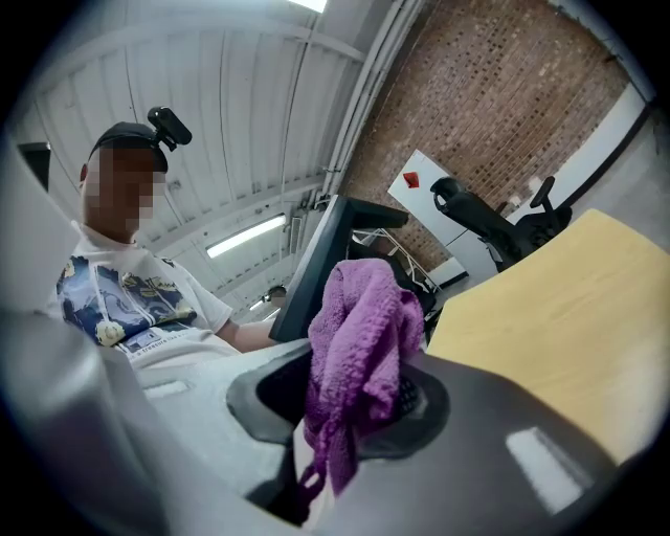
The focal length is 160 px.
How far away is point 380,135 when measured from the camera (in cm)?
167.7

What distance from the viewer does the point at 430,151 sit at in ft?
4.66

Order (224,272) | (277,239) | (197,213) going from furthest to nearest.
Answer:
1. (277,239)
2. (224,272)
3. (197,213)

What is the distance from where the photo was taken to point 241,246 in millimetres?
2462

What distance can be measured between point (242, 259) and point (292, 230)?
1094 millimetres

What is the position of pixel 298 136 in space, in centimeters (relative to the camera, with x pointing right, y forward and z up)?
(-50.3, 163.7, 158.7)

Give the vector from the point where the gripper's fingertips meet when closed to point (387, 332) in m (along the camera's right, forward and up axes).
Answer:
(0.029, -0.039, 0.022)

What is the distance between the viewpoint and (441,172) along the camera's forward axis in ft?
3.54

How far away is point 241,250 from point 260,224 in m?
0.96

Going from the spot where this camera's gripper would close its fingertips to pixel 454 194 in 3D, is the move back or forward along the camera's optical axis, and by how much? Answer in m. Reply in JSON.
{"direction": "forward", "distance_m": 0.637}

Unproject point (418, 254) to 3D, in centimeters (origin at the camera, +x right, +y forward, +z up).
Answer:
(116.7, 221.6, 13.7)

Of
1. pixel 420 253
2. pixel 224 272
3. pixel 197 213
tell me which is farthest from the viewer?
pixel 224 272

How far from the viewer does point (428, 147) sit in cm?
140.7

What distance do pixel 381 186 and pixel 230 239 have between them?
6.889ft

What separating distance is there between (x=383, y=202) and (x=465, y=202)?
164.0 centimetres

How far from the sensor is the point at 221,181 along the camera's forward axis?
1.40 meters

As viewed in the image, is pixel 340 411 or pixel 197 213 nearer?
pixel 340 411

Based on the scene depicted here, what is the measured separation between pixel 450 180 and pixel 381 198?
1.54 metres

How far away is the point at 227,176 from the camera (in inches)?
55.61

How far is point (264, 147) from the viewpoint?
1454mm

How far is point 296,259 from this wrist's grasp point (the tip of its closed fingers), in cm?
448.8

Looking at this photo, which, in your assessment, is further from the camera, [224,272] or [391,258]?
[224,272]

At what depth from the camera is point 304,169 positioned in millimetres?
2166

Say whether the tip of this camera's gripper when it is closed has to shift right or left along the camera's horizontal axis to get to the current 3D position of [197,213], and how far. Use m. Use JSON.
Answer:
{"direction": "left", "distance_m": 1.630}

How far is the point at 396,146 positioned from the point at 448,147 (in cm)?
62.6

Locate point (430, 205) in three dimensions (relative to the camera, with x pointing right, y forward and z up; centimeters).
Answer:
(82.2, 127.3, 52.7)

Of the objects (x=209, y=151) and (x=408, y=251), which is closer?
(x=209, y=151)
